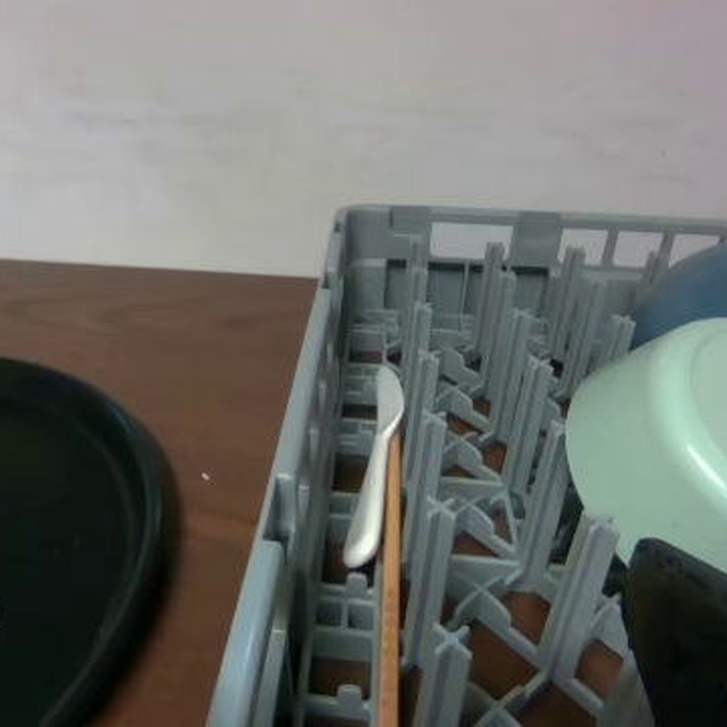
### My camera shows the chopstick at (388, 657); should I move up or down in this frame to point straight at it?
down

